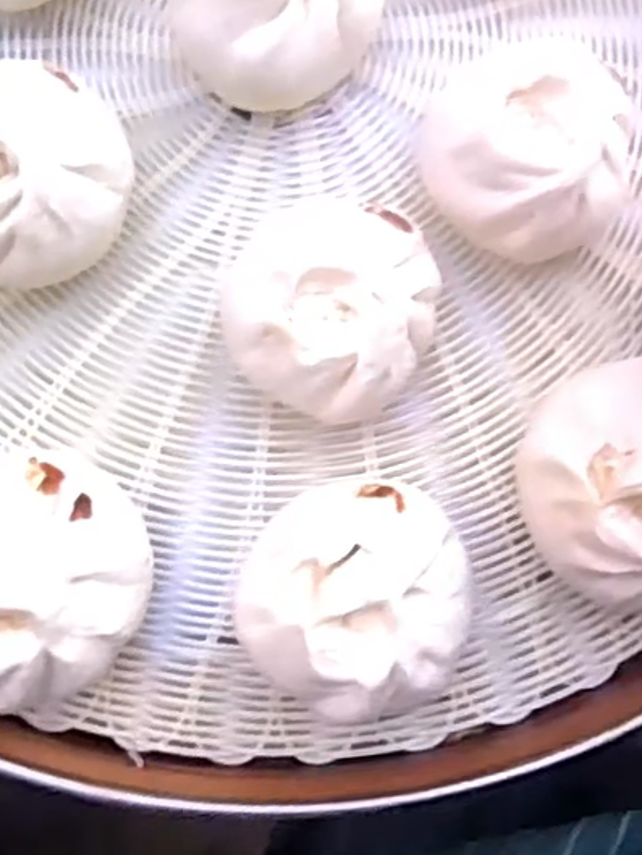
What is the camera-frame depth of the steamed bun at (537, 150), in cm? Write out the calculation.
Edge pixels: (523, 42), (523, 265)
Real size across the line of sight ≈ 7.3 cm
Size in the image = 265 - 42 = 223 px
Focal length ≈ 920 px
Depth = focal length * real size / size in the image = 920 * 7.3 / 223 = 30.1 cm
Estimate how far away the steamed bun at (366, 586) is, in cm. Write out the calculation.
Edge pixels: (357, 478), (357, 724)
Real size across the line of sight ≈ 7.5 cm
Size in the image = 724 - 478 = 246 px
Depth = focal length * real size / size in the image = 920 * 7.5 / 246 = 28.0 cm
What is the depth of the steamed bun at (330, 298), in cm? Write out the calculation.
Edge pixels: (330, 199), (330, 425)
Real size across the line of sight ≈ 7.2 cm
Size in the image = 425 - 199 = 226 px
Depth = focal length * real size / size in the image = 920 * 7.2 / 226 = 29.3 cm
